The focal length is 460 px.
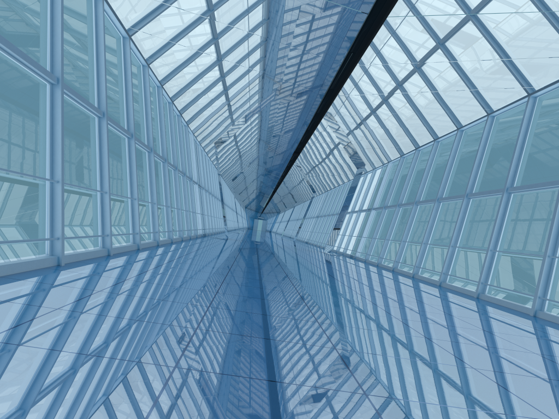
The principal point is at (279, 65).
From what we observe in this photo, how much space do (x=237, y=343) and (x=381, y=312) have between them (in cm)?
297

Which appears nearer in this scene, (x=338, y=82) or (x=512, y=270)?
(x=338, y=82)

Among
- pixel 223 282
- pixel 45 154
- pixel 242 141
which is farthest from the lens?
pixel 45 154

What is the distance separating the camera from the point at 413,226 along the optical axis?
30.4 m

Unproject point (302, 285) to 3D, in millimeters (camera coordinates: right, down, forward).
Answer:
(344, 3345, 7021)

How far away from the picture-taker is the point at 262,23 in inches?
296

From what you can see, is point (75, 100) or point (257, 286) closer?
point (257, 286)

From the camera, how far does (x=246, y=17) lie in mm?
7495

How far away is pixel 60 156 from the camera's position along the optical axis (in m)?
5.87

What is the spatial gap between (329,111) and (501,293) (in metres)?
25.8

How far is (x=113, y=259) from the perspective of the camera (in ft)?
22.4

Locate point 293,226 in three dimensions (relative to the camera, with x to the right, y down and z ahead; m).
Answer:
(1.80, 20.08, 57.57)

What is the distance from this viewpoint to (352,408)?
2191 millimetres

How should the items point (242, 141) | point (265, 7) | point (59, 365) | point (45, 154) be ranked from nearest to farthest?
point (59, 365)
point (265, 7)
point (242, 141)
point (45, 154)

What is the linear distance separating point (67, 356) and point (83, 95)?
3030cm

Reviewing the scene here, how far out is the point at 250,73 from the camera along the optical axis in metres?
10.2

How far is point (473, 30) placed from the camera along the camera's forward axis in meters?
6.71

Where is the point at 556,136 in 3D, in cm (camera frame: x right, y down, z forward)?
(2219, 566, 3702)

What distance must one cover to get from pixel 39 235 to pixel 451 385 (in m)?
28.1

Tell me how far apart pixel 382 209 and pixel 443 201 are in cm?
623

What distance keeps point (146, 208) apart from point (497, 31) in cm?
1937

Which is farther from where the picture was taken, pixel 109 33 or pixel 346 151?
pixel 109 33

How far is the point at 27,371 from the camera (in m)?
2.08
